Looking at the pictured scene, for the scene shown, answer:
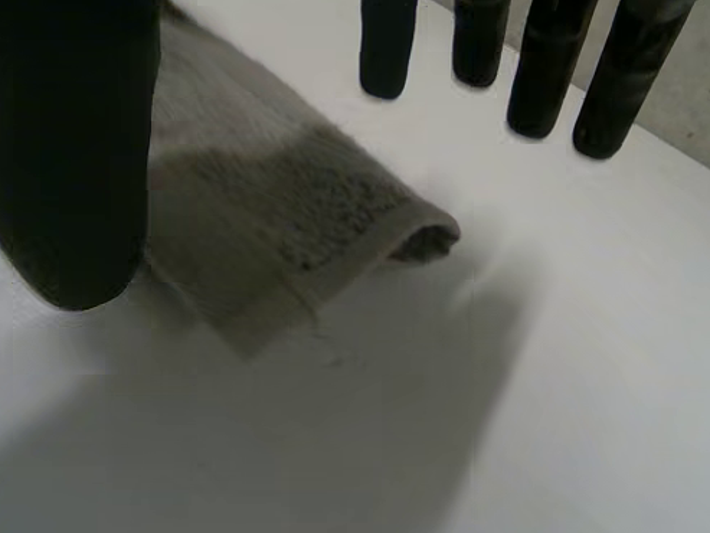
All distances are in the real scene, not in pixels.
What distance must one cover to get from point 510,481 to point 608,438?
7.0cm

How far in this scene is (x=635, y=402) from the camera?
0.32m

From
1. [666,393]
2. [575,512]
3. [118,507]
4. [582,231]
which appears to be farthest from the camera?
[582,231]

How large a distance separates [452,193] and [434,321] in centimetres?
11.2

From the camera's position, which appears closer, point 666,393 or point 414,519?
point 414,519

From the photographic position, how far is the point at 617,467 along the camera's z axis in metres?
0.29

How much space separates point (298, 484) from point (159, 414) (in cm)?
6.4

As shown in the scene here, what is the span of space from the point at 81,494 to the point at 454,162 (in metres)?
0.31

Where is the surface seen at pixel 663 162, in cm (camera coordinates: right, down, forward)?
(29.3, -9.9, 52.4)

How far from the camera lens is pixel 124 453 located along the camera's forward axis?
22.1 centimetres

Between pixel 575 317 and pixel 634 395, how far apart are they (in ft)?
0.18

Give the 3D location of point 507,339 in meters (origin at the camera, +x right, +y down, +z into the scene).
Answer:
(0.087, 0.041, 0.320)

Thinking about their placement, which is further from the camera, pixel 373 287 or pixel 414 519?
pixel 373 287

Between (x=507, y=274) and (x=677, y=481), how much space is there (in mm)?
145

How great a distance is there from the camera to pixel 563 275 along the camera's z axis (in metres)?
0.37

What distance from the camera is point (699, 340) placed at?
371 mm

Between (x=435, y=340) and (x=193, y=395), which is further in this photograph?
(x=435, y=340)

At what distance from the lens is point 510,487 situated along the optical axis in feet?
0.87

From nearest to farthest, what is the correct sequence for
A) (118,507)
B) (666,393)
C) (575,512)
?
(118,507) → (575,512) → (666,393)

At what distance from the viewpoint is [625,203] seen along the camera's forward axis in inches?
17.58

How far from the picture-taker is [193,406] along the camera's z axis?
0.24 meters

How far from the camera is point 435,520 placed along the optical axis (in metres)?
0.24

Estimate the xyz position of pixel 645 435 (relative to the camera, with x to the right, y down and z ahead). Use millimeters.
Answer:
(161, 94, 308)
